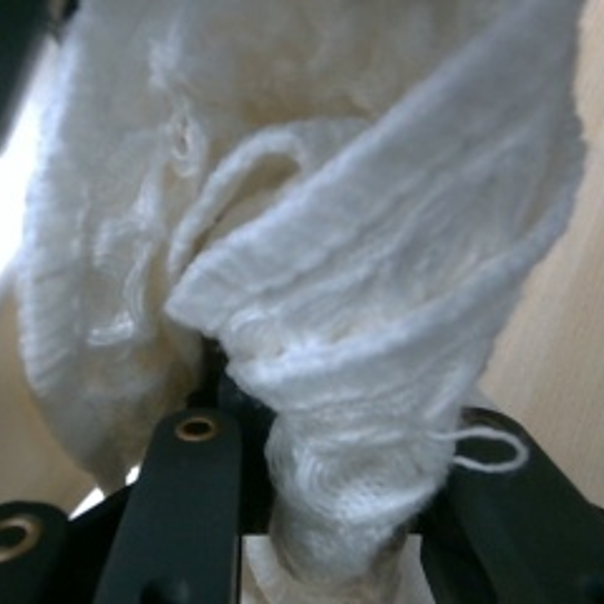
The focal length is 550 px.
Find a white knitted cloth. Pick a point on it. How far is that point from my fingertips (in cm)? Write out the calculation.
Where the fingertips would meet: pixel (308, 338), depth ≈ 11.4 cm
White knitted cloth: pixel (333, 252), depth ≈ 5.9 cm
Forward = object depth - fingertip depth = 5.9 - 11.4 = -5.5 cm
Right of the fingertips ≈ -0.2 cm
Down from the fingertips ≈ -1.3 cm
Distance = √(forward² + right² + down²) = √((-5.5)² + (-0.2)² + (-1.3)²) = 5.7 cm
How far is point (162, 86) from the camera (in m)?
0.064
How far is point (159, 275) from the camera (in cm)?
7.3
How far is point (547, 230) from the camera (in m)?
0.058
